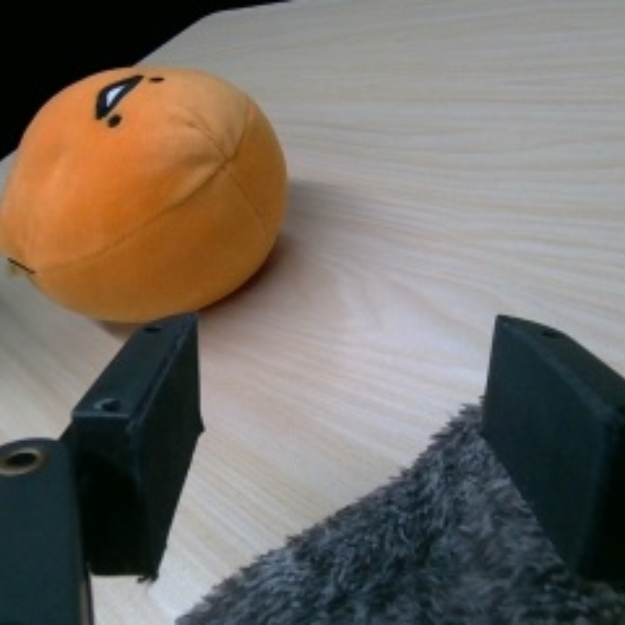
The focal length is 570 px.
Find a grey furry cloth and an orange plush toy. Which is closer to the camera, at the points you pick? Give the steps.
Grey furry cloth: at (433, 553), depth ≈ 12.4 cm
Orange plush toy: at (134, 225), depth ≈ 21.7 cm
Comparison: 12.4 < 21.7
Closer to the camera: grey furry cloth
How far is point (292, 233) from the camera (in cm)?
29.6
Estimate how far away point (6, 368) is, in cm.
30.7
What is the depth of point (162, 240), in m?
0.222
